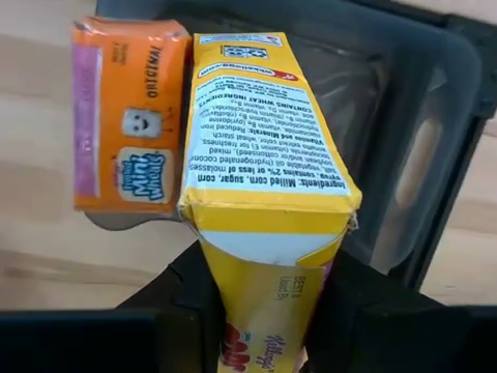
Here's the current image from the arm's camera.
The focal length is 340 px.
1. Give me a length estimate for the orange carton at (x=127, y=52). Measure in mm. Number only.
68
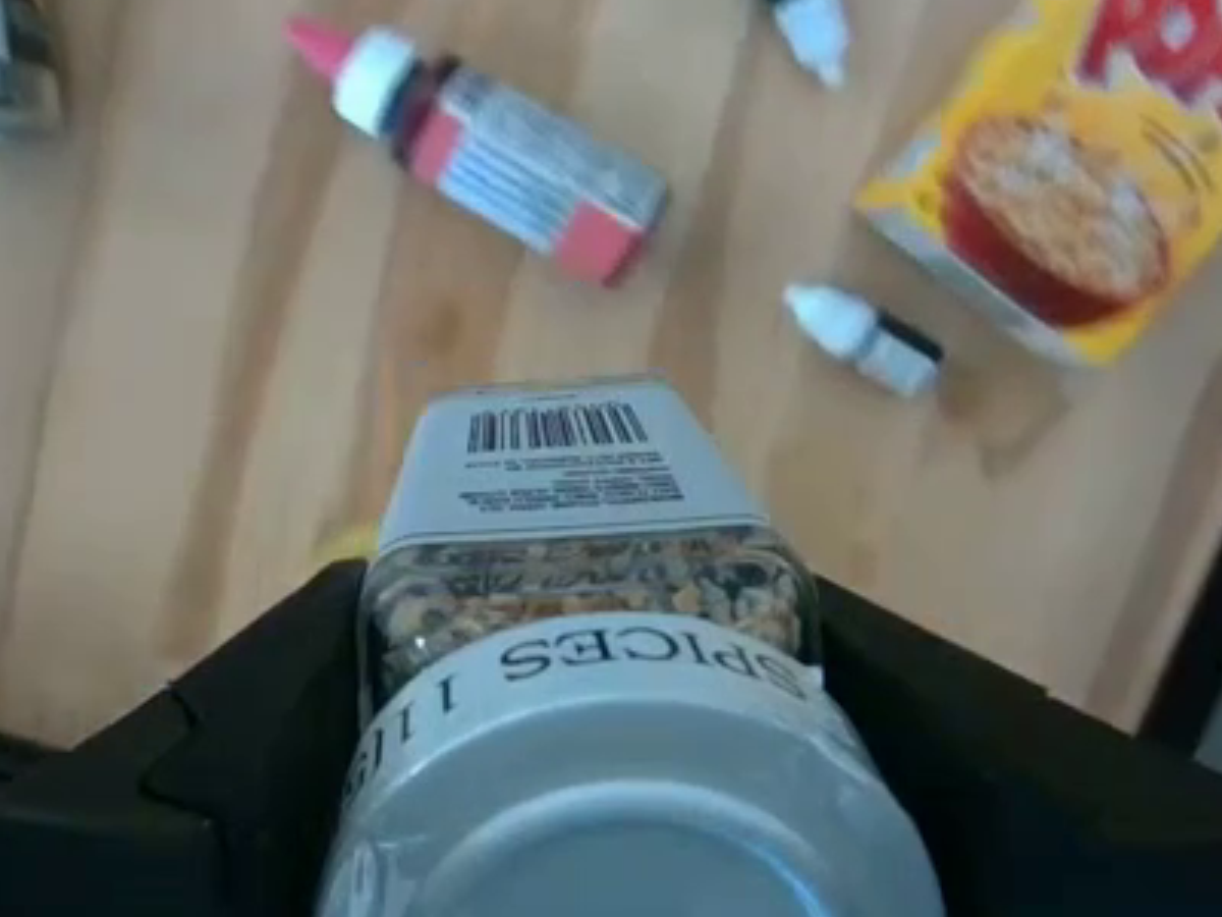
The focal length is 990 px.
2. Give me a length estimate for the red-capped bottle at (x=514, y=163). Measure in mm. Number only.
116
